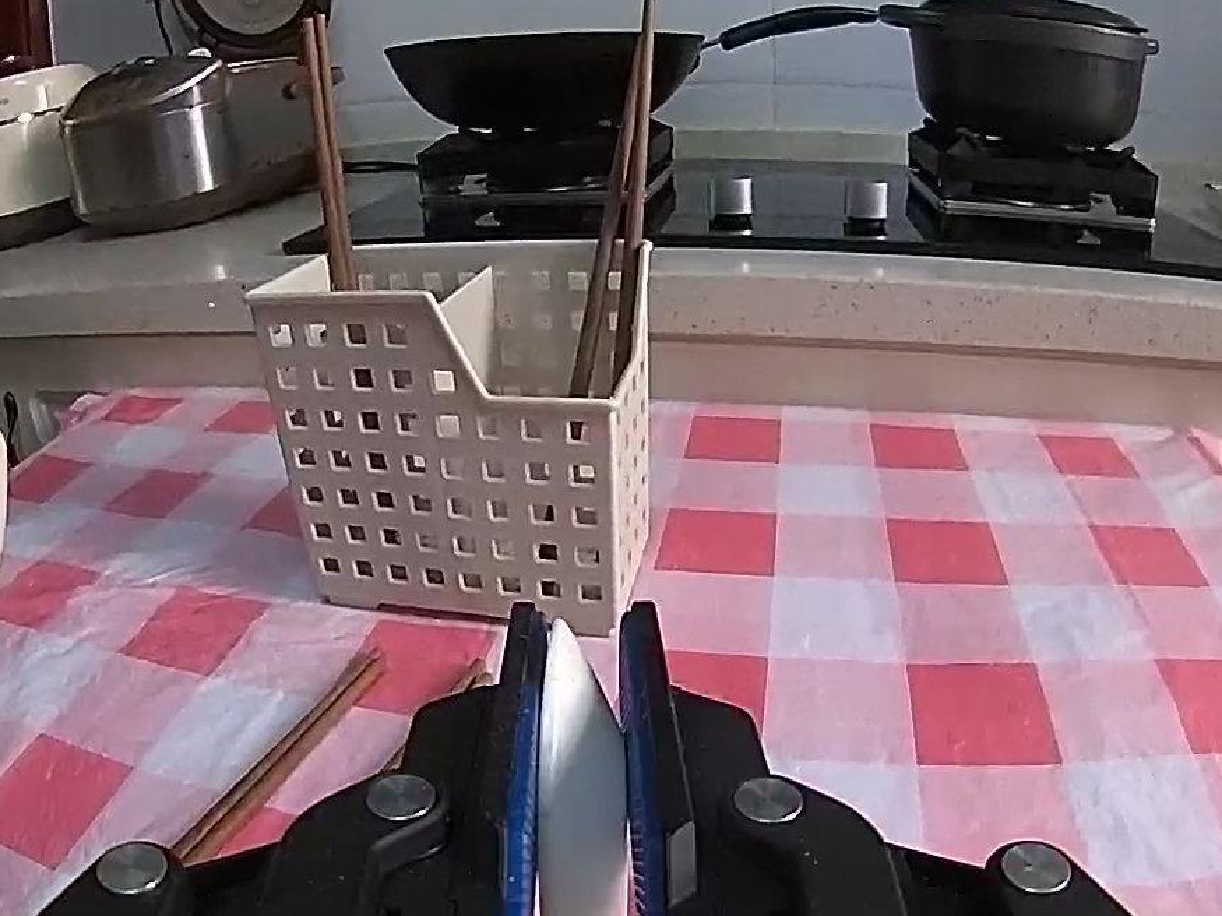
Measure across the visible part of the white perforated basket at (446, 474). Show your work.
True span ≈ 16.1 cm
Edge pixels: (447, 611), (449, 245)
Span in pixels = √((449 - 447)² + (611 - 245)²) = 366 px
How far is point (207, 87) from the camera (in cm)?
79.9
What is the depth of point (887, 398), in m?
0.531
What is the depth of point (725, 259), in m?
0.546
